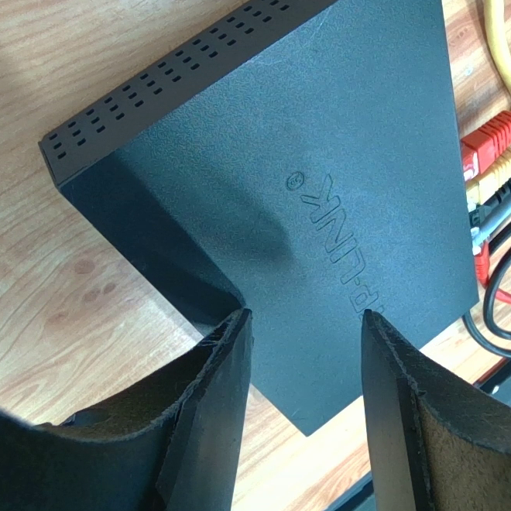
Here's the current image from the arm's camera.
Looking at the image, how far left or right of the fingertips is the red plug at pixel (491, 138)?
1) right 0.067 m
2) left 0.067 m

1)

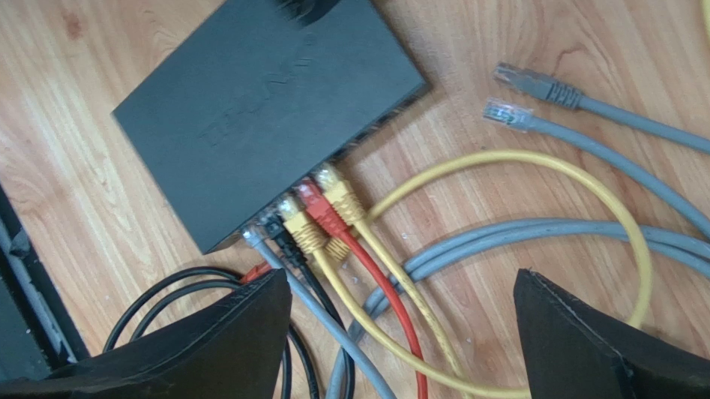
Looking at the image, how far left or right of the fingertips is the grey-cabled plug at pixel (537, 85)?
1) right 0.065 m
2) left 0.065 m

1)

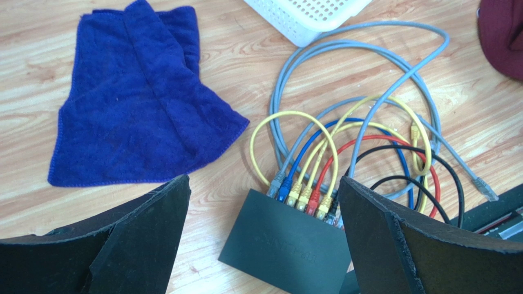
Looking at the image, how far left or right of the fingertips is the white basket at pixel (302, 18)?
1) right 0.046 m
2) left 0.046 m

1)

